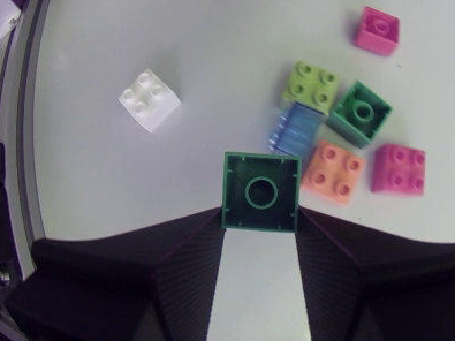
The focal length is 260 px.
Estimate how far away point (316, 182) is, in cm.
14.7
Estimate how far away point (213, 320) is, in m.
0.143
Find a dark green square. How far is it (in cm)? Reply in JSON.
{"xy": [262, 175], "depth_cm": 10.8}
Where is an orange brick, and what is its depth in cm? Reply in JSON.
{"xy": [335, 165], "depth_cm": 15.0}
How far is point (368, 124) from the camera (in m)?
0.160
